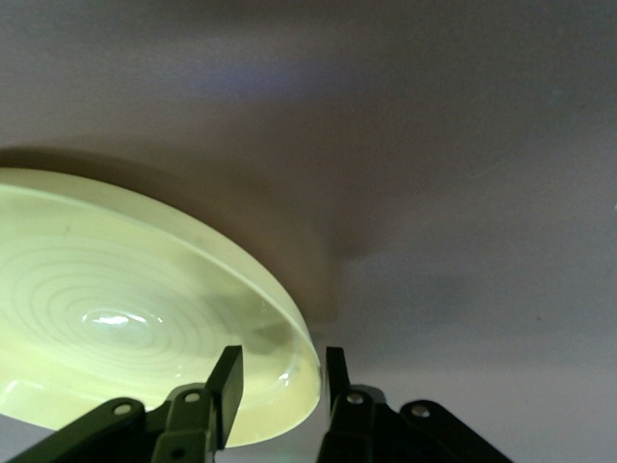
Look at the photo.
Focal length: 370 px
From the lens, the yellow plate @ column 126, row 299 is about 15 cm away.
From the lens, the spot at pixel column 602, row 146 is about 10 cm away.
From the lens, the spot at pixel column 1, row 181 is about 10 cm away.
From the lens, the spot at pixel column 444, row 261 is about 13 cm away.
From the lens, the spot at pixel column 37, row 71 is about 9 cm away.
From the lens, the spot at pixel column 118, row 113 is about 10 cm away.
